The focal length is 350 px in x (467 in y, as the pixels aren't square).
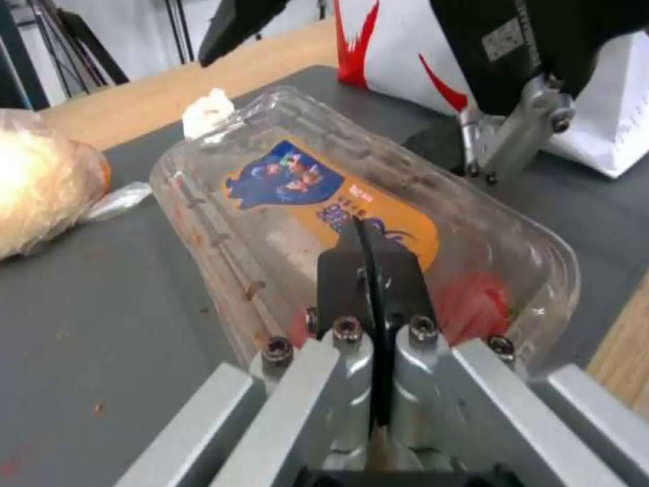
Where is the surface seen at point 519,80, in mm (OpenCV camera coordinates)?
(69, -43, 121)

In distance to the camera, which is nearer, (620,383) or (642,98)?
(620,383)

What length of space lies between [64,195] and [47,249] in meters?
0.029

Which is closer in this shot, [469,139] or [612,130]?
[469,139]

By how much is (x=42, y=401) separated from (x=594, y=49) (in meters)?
0.231

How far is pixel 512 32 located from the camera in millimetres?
109

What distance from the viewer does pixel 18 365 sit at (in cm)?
16.6

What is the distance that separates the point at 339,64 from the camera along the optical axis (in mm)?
386

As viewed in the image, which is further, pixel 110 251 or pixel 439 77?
pixel 439 77

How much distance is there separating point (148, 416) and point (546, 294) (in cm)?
17.6

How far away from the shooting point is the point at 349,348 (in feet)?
0.296

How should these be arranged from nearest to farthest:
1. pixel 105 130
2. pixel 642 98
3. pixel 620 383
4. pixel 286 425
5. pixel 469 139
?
pixel 286 425 < pixel 620 383 < pixel 469 139 < pixel 642 98 < pixel 105 130

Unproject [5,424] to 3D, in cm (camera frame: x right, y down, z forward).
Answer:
(-13.1, 5.6, 14.4)

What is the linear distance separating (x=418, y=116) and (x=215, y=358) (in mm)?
234

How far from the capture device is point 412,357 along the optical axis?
89mm

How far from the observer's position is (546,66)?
116mm

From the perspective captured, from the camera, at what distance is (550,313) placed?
0.151 m

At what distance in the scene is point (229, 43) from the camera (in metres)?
0.121

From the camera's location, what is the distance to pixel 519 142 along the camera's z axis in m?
0.138

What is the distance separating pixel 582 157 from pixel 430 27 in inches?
4.54

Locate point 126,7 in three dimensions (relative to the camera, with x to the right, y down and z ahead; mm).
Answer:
(-1441, -1290, 2547)

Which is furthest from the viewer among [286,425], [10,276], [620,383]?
[10,276]

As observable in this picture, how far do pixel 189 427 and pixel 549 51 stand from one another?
0.430ft
